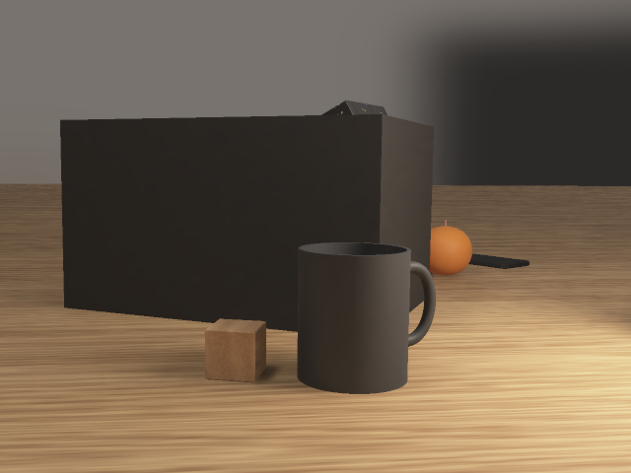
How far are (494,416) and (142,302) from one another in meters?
0.44

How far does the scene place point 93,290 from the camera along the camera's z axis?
2.743ft

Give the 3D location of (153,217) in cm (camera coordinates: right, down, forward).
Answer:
(-17.9, -2.1, 80.0)

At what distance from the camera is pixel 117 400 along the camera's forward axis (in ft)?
1.73

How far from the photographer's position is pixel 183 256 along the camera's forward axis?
791 millimetres

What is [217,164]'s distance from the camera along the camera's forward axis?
0.77 m

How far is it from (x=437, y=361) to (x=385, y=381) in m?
0.11

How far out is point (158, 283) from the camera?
80.5 cm

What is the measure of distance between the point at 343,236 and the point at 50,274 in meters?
0.57

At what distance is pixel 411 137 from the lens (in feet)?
2.72

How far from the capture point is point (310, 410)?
20.34 inches

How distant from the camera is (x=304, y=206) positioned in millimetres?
739

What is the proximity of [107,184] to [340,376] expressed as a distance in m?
0.40

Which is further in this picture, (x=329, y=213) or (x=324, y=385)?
(x=329, y=213)

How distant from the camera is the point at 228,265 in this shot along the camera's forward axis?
774 mm

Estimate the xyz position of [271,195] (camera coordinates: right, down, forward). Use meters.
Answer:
(-0.045, -0.042, 0.750)

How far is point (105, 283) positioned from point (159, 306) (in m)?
0.07

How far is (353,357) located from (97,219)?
40.5 cm

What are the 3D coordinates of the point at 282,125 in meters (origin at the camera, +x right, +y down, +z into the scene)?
(-0.033, -0.112, 0.739)
